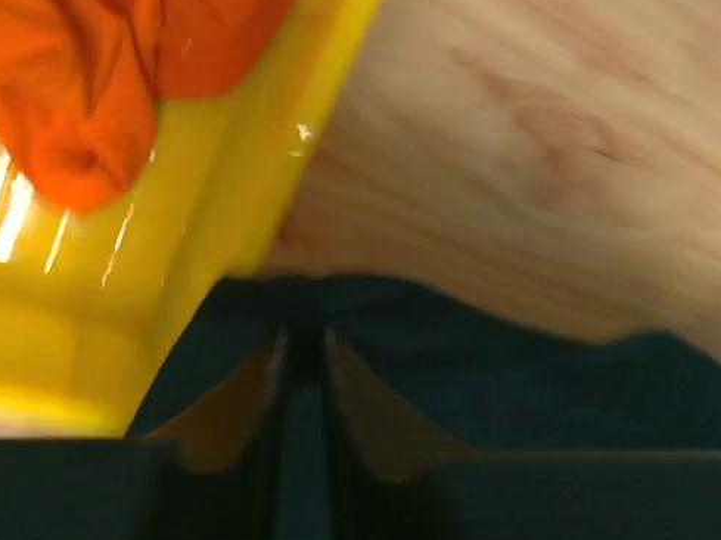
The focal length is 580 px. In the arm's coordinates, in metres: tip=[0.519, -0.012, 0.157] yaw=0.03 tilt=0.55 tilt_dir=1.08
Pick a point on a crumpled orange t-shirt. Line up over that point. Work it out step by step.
Crumpled orange t-shirt: pixel (124, 0)
Where the gripper would land: (242, 227)
Offset right in the image ≈ -0.036 m
Offset up in the image ≈ 0.082 m
Image right, in the arm's axes = (cos(yaw), sin(yaw)) = (cos(0.03), sin(0.03)) = (1.000, 0.030)
Image up, in the arm's axes = (-sin(yaw), cos(yaw)) = (-0.030, 1.000)
Move = offset right · image right + offset up · image up = -0.036 · (1.000, 0.030) + 0.082 · (-0.030, 1.000) = (-0.038, 0.081) m
Target = tip + move = (0.519, -0.012) + (-0.038, 0.081) = (0.481, 0.069) m
Length of the move = √((-0.038)² + 0.081²) = 0.089 m
Lined up before the move (within 0.02 m)? 0.089 ≥ 0.02, so no
